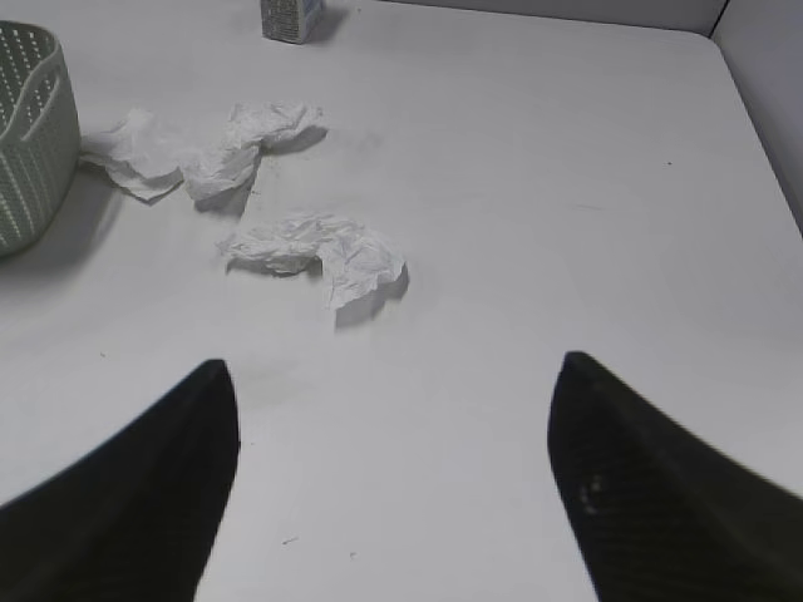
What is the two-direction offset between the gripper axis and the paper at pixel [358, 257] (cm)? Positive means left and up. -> (2.1, -8.1)
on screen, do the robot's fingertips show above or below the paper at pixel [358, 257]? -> below
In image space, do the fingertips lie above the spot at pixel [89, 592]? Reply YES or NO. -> YES
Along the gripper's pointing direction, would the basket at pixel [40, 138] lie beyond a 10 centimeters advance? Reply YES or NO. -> YES
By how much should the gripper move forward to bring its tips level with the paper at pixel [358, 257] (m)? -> 0.274
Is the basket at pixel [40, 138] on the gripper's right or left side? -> left
